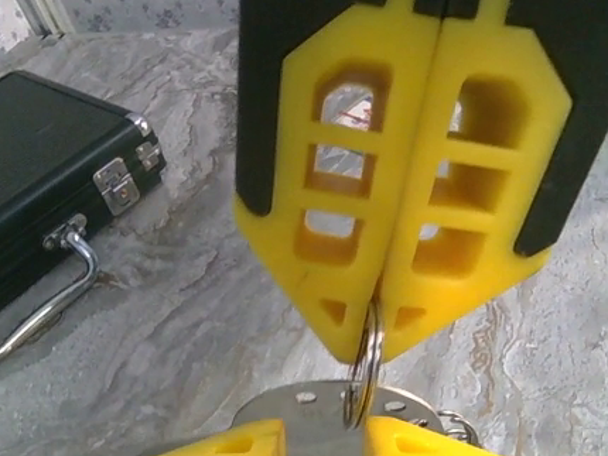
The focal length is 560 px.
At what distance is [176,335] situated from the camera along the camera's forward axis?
351 millimetres

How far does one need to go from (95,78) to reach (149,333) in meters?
0.392

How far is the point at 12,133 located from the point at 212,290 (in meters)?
0.218

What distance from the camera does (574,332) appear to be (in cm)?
30.3

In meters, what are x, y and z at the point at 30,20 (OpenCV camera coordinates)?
(-0.398, -0.302, 0.813)

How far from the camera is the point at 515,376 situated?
0.956 feet

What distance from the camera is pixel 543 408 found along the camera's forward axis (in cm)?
27.6

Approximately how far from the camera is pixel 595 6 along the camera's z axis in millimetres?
67

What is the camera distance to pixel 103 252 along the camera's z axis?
0.419 metres

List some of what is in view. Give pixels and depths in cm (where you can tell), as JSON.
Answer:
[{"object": "metal handle", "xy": [36, 321], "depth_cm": 36.8}, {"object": "keyring", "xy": [373, 356]}]

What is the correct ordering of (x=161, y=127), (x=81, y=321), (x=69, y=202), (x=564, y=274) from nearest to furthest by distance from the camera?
(x=564, y=274), (x=81, y=321), (x=69, y=202), (x=161, y=127)

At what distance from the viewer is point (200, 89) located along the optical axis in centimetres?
57.3

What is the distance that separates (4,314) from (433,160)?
39.2cm

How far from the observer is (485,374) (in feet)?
0.966

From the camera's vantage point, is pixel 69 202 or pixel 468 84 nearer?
pixel 468 84

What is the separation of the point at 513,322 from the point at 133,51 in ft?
1.797

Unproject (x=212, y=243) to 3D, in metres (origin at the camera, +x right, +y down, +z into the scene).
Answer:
(-0.066, 0.012, 0.405)

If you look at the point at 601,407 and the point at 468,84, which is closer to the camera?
the point at 468,84
